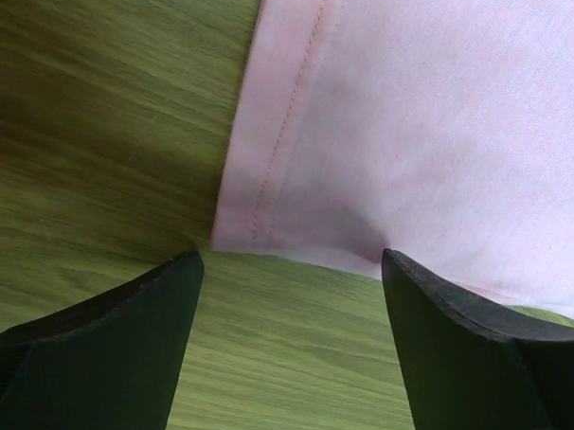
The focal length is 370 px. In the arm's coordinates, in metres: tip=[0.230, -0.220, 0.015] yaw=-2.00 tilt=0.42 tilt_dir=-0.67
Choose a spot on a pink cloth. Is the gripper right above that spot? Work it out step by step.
Pink cloth: at (423, 122)
Spot straight below the gripper: (290, 253)
Gap right in the picture: about 0.047 m
Gap up in the picture: about 0.053 m
Picture right, in the arm's axes = (cos(yaw), sin(yaw)) = (cos(-2.00), sin(-2.00)) = (-0.416, -0.909)
Picture up, in the arm's axes = (-sin(yaw), cos(yaw)) = (0.909, -0.416)
Move = gap right * picture right + gap up * picture up = 0.047 * (-0.416, -0.909) + 0.053 * (0.909, -0.416) = (0.029, -0.065) m
New position = tip + move = (0.230, -0.220) + (0.029, -0.065) = (0.259, -0.285) m
Distance to move = sqrt(0.029^2 + (-0.065)^2) = 0.071 m
Lined up (within 0.02 m)? 0.071 >= 0.02, so no
